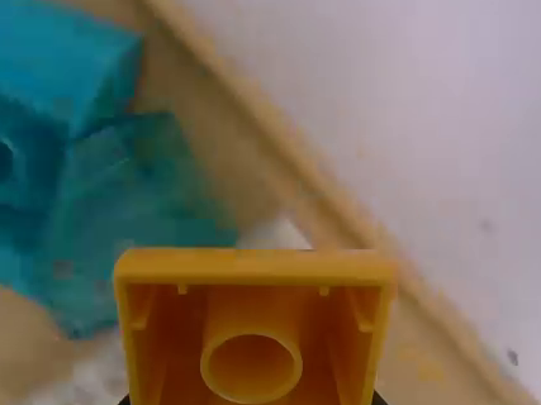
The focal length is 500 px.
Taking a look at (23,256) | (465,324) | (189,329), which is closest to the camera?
(189,329)

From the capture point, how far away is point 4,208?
9.3 centimetres

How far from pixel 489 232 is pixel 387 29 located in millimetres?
49

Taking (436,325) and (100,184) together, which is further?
(436,325)

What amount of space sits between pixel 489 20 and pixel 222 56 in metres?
0.053

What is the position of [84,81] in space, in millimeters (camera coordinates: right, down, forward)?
(-33, -21, 87)

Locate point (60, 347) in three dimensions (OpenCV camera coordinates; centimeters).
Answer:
(-5.6, 3.9, 12.7)

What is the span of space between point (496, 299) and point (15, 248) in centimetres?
10.5

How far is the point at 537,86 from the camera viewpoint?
102mm

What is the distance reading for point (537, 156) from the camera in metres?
0.106

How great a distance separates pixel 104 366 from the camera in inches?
4.96

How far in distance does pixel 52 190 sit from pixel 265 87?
47 mm

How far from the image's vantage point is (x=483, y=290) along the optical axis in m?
0.115

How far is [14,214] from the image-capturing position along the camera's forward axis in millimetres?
93

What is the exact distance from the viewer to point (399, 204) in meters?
0.110

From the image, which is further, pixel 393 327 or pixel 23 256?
pixel 393 327

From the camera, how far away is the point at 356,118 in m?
0.106

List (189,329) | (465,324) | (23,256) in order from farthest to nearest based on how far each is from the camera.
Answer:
(465,324)
(23,256)
(189,329)

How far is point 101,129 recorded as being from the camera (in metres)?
0.094

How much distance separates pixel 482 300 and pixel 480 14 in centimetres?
6.2

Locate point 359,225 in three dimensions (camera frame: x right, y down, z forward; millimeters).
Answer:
(20, 5, 111)

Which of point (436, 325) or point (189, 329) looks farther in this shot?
point (436, 325)
